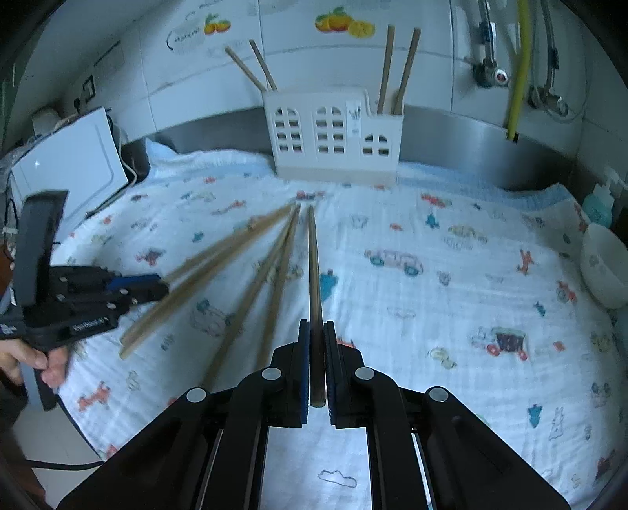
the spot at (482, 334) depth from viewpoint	150 millimeters
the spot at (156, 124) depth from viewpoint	433 millimeters
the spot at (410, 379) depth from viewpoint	136 millimeters
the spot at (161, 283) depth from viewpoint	200 millimeters
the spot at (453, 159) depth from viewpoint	339 millimeters
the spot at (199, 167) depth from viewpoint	435 millimeters
